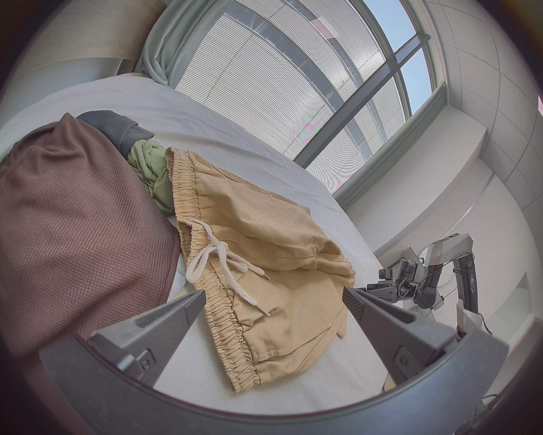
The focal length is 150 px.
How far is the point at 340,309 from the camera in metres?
0.24

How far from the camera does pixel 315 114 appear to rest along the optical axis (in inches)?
46.14

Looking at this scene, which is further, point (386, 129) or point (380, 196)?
point (380, 196)

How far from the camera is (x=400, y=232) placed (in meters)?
1.54

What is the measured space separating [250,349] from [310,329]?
0.350 feet

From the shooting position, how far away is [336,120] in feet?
3.96

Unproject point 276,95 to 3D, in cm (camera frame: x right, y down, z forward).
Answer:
(4.7, -96.6, 95.8)

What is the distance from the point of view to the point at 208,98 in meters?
0.82

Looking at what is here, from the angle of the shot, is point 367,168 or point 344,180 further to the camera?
point 344,180

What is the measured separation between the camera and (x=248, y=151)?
55.6 cm

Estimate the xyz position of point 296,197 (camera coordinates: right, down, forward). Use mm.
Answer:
(106, -83, 588)

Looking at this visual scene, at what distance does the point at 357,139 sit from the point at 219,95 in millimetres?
1472

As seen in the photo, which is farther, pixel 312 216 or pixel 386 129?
pixel 386 129

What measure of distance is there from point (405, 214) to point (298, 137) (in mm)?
1684

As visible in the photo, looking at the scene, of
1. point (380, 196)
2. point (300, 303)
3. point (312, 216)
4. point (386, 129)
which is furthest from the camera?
point (380, 196)

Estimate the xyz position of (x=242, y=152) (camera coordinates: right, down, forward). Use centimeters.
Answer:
(-10.7, -25.0, 52.9)

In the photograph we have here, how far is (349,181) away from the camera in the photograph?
174.3 cm

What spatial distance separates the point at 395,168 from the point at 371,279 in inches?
79.63

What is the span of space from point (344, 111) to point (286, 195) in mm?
1331

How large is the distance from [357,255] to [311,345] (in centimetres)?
56.2

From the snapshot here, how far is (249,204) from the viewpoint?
0.29 m

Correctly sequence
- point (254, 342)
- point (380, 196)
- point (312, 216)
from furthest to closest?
1. point (380, 196)
2. point (312, 216)
3. point (254, 342)

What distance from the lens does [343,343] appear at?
210 millimetres
